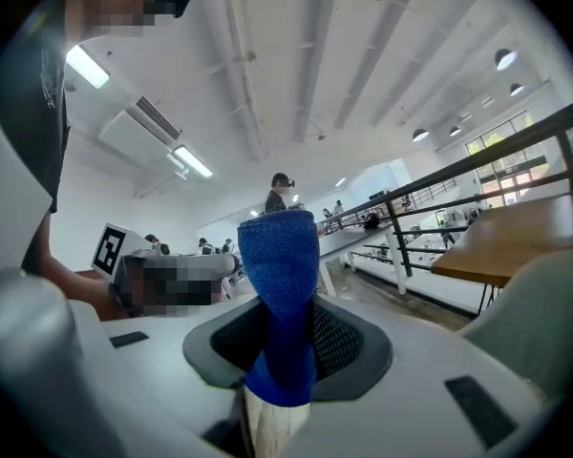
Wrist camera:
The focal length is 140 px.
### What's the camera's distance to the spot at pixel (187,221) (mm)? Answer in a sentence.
The range from the camera to the spot at pixel (187,221) is 3747 millimetres.

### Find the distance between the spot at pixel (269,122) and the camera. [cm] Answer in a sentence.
The range from the camera to the spot at pixel (269,122) is 294.2 centimetres.

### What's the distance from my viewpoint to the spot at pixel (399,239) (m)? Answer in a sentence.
From the viewpoint of this photo, the spot at pixel (399,239) is 1.264 metres away.

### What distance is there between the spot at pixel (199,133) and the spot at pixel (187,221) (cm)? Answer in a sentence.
The real-world distance between the spot at pixel (199,133) and the spot at pixel (187,221) is approximately 253.4 centimetres.

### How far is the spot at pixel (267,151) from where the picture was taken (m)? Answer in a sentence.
Seen from the camera, the spot at pixel (267,151) lies at a depth of 3.756 metres.

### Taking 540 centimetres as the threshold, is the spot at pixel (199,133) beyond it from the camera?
No.

